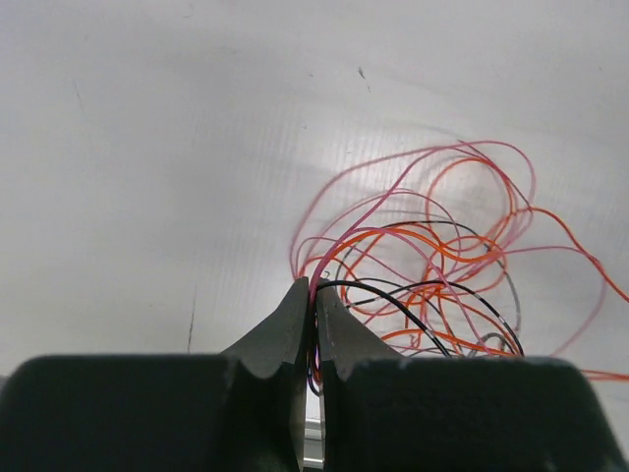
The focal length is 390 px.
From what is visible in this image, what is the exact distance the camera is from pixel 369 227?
0.276m

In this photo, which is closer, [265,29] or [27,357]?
[265,29]

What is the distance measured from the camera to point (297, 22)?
0.241 m

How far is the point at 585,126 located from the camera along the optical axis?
0.852ft

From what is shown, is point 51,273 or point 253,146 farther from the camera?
point 51,273

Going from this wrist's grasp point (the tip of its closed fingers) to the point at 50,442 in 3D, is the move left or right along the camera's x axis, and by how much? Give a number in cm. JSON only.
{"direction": "left", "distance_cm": 1.8}

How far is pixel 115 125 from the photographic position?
256 mm

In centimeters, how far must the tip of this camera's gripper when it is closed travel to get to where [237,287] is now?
14.8

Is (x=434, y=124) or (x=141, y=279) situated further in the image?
(x=141, y=279)

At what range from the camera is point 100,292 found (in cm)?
28.7

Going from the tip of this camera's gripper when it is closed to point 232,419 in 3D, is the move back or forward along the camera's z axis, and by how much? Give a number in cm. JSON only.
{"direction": "back", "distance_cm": 11.0}

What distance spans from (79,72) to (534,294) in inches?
14.18

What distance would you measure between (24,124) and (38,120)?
0.033 ft

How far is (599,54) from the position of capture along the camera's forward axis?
0.247m

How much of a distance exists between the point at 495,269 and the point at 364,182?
12.3 cm

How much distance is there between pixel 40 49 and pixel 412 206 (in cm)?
26.3

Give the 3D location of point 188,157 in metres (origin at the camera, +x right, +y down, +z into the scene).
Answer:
(-0.078, -0.058, 0.262)

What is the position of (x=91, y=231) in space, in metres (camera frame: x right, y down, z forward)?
(-0.150, -0.009, 0.274)

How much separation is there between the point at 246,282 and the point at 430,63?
19.9cm

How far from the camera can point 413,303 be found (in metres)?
0.293

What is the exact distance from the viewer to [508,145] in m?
0.262

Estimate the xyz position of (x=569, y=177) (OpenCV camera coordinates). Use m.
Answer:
(0.193, -0.048, 0.269)

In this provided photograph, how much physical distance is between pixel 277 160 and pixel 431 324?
0.172 m

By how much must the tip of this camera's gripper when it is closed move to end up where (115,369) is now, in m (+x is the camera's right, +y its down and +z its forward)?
(-0.015, -0.006, -0.116)

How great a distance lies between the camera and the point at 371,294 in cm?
29.1
